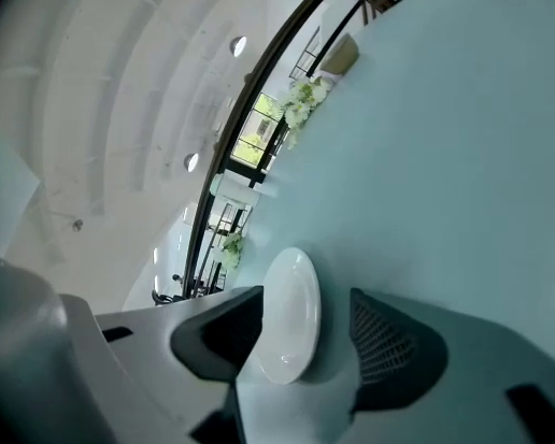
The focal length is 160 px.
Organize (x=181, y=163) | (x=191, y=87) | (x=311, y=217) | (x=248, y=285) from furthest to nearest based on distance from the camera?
(x=181, y=163)
(x=191, y=87)
(x=248, y=285)
(x=311, y=217)

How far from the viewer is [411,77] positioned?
93 mm

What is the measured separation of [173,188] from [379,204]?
6059 mm

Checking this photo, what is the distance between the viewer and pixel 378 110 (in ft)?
0.44

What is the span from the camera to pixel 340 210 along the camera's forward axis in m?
0.15

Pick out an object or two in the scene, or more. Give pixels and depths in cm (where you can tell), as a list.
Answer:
- white plate [288, 305]: 18.4 cm
- blue table [475, 154]

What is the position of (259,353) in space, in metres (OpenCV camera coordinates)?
(-0.033, 0.196, 0.211)

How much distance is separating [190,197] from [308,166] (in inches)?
230.62

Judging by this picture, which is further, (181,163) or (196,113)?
(181,163)

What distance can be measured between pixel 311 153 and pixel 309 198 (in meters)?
0.11

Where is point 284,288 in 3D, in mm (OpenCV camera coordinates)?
(8, 87, 206)

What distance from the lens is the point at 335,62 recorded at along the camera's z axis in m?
0.25

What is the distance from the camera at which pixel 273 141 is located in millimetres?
776

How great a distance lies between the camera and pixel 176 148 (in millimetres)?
4546

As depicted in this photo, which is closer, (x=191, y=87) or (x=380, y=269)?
(x=380, y=269)

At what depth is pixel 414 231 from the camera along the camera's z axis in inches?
3.00

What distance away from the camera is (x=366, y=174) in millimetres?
131

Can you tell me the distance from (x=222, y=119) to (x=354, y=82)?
667.5cm
